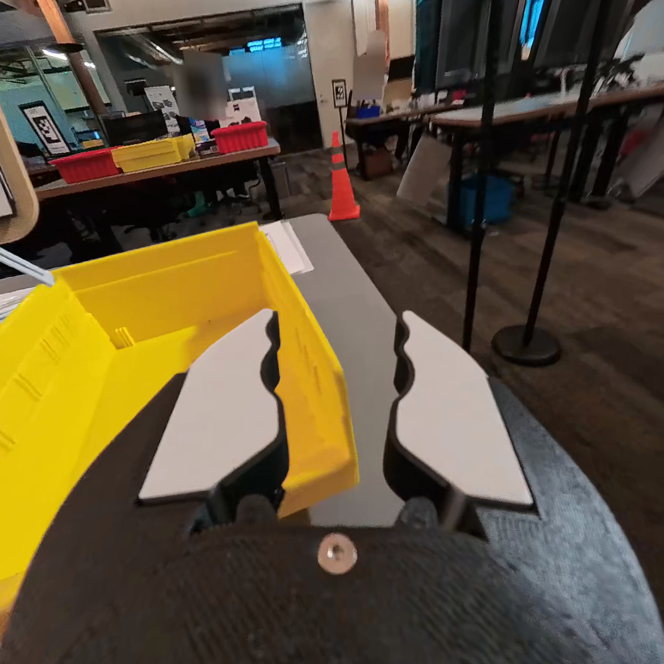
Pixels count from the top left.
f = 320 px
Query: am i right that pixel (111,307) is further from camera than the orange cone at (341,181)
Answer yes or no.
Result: no
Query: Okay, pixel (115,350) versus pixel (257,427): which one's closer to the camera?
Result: Pixel (257,427) sits closer.
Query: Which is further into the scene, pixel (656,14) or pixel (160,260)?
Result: Farther: pixel (656,14)
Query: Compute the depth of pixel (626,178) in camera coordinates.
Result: Roughly 2286 millimeters.
